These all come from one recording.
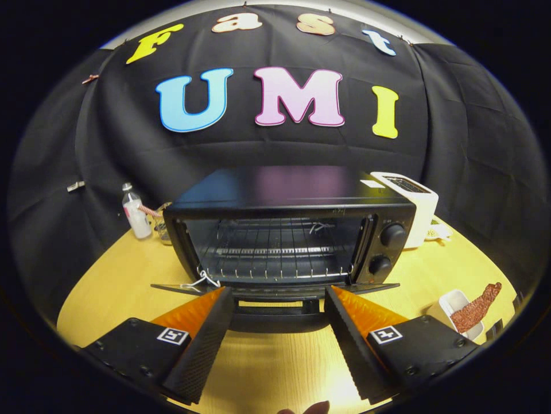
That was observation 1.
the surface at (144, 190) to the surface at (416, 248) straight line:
101 centimetres
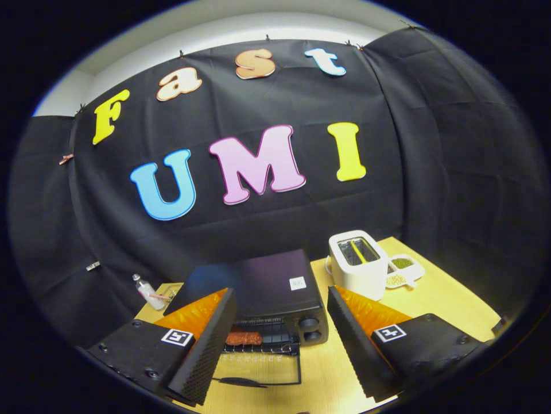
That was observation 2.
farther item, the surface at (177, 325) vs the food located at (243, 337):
the food located at (243, 337)
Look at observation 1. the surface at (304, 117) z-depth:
65 centimetres
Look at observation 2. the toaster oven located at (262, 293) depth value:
33 centimetres
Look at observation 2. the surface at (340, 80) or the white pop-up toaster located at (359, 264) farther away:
the surface at (340, 80)
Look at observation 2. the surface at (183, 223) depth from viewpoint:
77 centimetres
